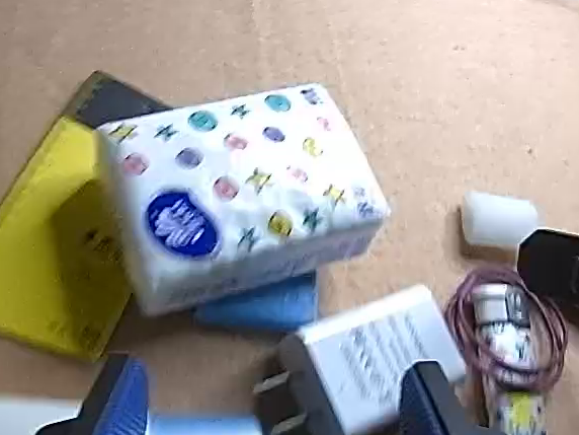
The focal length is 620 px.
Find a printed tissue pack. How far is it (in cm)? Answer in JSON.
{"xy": [239, 194], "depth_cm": 17.0}
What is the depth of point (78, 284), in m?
0.180
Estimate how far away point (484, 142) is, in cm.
25.9
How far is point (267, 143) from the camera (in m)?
0.182
